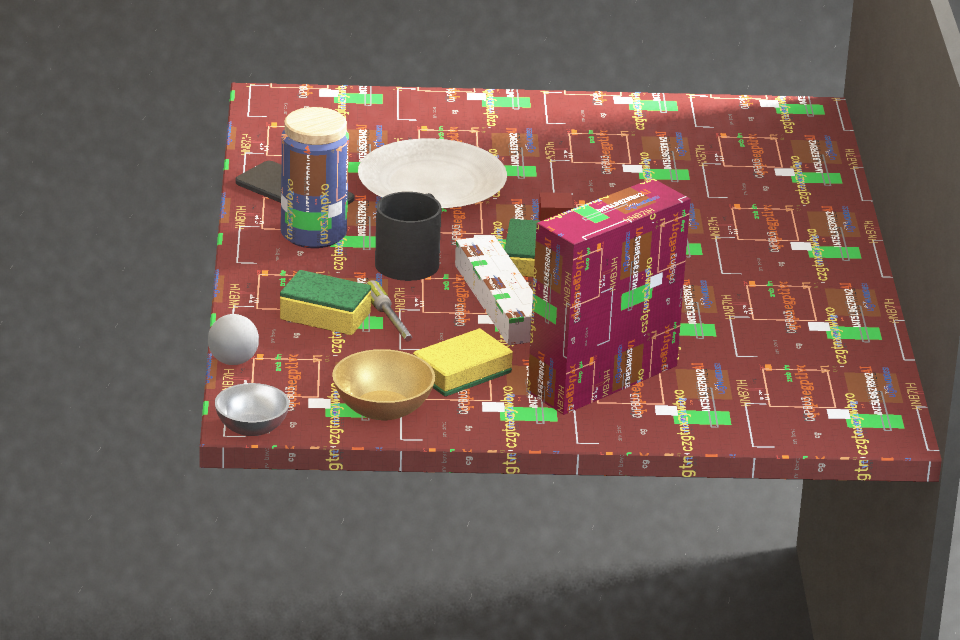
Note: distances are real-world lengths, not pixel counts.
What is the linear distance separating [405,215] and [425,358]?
0.30 m

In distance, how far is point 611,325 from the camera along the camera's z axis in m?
3.66

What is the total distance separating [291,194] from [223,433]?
1.408 feet

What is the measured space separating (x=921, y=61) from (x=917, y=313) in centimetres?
28.6

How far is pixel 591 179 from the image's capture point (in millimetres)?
4151

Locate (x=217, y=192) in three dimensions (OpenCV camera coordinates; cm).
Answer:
(-43.8, -21.3, 559.3)

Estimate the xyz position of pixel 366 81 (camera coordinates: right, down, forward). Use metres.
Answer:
(-0.202, -0.425, 5.977)

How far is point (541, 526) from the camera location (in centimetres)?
476.6

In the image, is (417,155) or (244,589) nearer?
(417,155)

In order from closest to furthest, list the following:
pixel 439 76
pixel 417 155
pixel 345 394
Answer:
pixel 345 394 → pixel 417 155 → pixel 439 76

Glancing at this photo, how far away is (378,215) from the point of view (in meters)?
3.90

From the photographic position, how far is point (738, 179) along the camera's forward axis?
13.669 feet

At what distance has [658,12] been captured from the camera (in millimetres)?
6277

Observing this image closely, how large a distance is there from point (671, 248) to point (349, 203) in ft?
1.78

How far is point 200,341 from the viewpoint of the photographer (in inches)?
203.62

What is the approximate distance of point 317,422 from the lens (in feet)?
11.93

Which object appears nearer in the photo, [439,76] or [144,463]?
[144,463]
